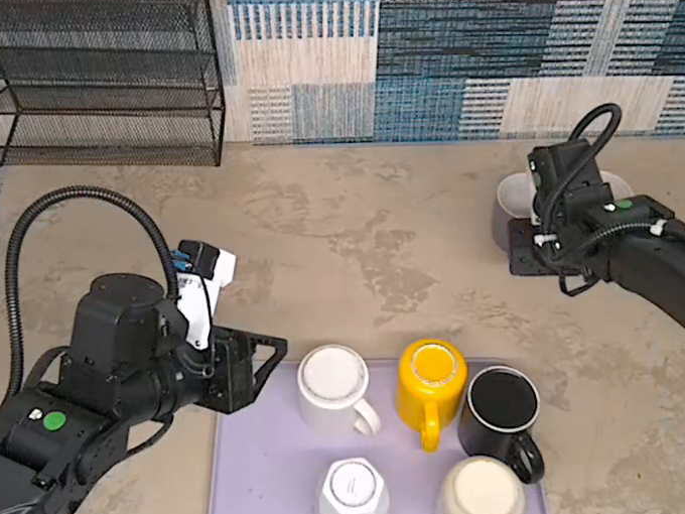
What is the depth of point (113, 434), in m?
0.56
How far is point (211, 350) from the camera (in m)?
0.66
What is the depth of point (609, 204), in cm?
70.3
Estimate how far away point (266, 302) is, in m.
1.06
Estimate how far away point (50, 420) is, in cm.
54.1
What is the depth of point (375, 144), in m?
1.27
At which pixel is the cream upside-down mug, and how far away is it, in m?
(483, 498), 0.788 m
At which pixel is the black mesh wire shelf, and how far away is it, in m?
(64, 50), 1.126 m
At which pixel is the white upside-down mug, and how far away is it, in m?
(331, 382), 0.886 m
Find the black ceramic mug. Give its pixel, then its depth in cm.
(502, 402), 84.8 cm
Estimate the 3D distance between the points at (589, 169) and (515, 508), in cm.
35.0
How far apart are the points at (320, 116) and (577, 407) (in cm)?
58.6
